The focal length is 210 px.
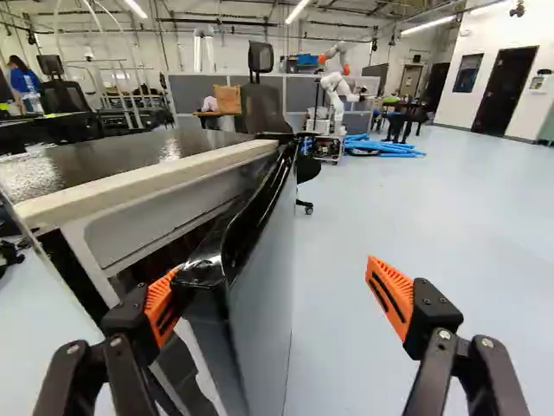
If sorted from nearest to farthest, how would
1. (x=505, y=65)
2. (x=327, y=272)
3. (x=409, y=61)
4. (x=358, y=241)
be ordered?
(x=327, y=272) → (x=358, y=241) → (x=505, y=65) → (x=409, y=61)

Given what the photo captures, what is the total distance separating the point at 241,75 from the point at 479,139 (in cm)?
615.4

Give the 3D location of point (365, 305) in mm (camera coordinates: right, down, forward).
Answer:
(394, 437, 1014)

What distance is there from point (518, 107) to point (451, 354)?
8.16m

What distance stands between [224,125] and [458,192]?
3301 millimetres

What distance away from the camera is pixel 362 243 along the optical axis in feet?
4.78

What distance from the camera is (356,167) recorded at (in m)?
3.03

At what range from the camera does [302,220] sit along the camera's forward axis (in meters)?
1.72

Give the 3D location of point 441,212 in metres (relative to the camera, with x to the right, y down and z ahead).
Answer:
(1.429, -0.035, 1.887)

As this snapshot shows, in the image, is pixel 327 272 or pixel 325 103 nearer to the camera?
pixel 327 272

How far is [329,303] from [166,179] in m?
0.96

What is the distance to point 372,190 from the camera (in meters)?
2.30

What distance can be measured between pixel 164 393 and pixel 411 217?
1968mm

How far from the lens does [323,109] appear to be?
3.17 meters

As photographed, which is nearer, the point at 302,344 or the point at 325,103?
the point at 302,344

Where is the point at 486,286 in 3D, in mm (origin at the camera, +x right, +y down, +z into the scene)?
(1147, 398, 1153)

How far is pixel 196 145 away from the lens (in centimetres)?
42.4

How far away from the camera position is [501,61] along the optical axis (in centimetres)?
520.3

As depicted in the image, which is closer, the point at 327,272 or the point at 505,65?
the point at 327,272

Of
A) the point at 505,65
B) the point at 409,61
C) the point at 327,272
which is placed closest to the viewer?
the point at 327,272

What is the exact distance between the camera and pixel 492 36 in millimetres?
5273

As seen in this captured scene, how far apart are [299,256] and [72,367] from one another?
1256 millimetres

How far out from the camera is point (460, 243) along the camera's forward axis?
1.50 m
